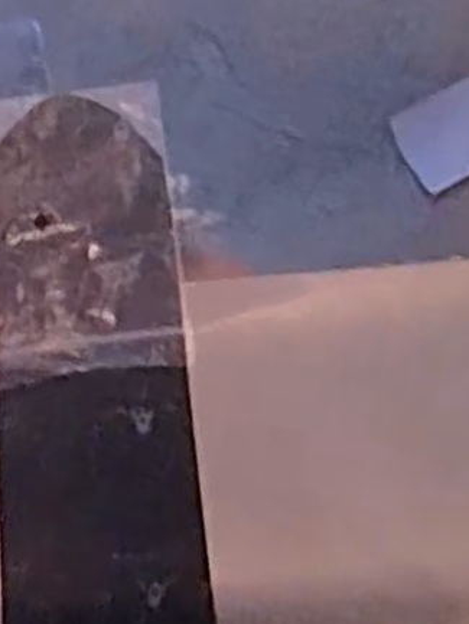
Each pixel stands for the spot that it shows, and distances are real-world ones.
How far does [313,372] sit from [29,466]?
0.094 meters

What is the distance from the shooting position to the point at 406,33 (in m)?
0.991

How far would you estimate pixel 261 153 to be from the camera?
3.135 ft

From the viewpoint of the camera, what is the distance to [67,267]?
351mm

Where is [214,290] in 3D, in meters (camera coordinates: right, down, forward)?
(-0.007, -0.007, 0.354)

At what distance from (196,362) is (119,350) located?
0.025m

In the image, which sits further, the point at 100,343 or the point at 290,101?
the point at 290,101

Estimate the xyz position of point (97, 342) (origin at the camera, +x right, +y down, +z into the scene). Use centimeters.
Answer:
(-4.3, 0.9, 34.3)

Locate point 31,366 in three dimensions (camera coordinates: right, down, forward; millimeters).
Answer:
(-63, 17, 338)

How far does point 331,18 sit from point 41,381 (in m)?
0.740

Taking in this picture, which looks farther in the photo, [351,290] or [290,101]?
[290,101]

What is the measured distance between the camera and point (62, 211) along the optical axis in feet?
1.168

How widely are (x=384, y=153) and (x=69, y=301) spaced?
0.648 metres

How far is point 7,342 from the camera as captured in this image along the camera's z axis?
34.0cm

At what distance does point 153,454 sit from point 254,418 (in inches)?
1.35

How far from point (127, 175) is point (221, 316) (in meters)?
0.059

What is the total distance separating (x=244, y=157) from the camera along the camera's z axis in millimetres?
957

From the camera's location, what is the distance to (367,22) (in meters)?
0.999

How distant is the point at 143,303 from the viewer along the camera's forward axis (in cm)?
34.8

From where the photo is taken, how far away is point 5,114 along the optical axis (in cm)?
37.0
